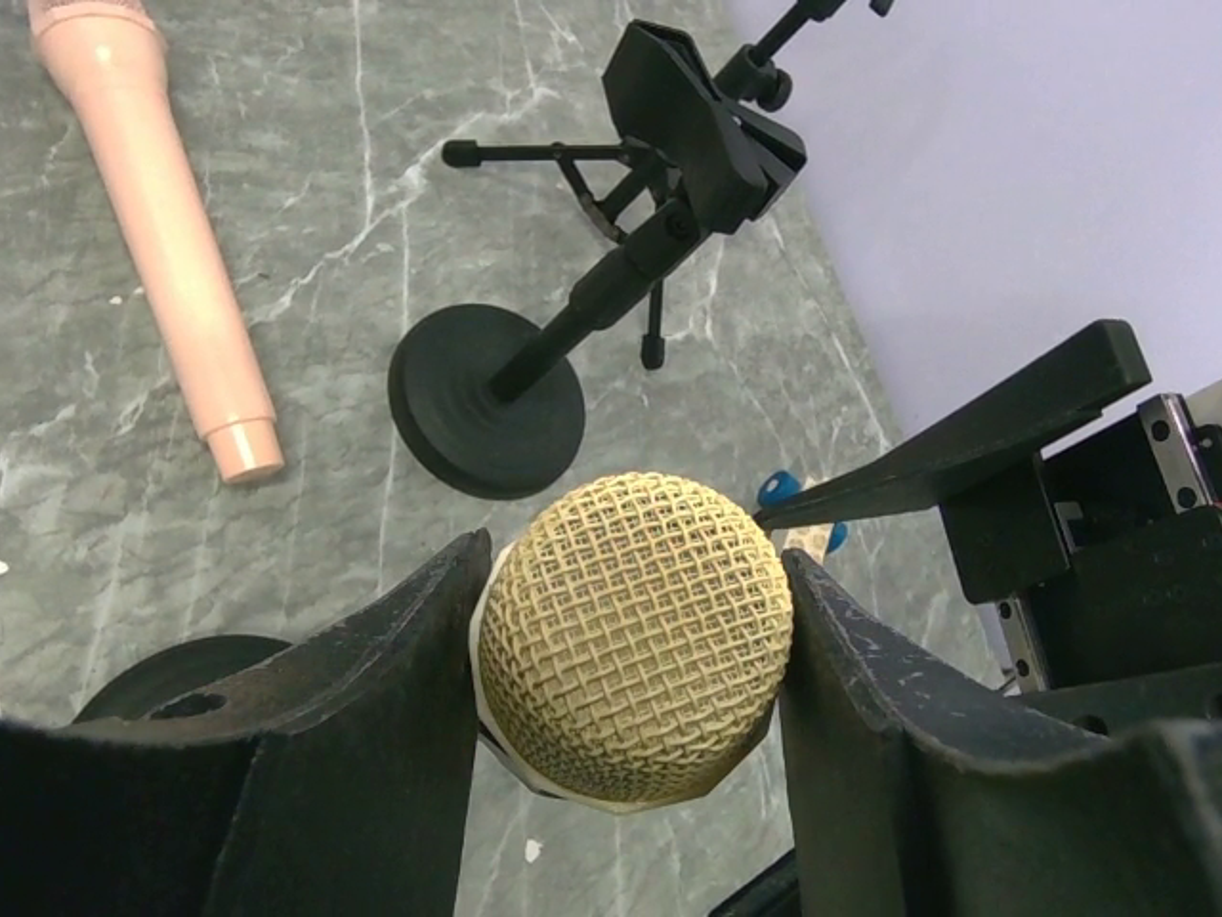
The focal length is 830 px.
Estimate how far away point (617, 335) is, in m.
0.525
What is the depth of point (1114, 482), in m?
0.248
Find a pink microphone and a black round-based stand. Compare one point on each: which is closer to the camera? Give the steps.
Pink microphone: at (100, 46), depth ≈ 34.2 cm
Black round-based stand: at (499, 447), depth ≈ 42.6 cm
Compare the depths: 34.2 < 42.6
Closer: pink microphone
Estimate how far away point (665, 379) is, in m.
0.539
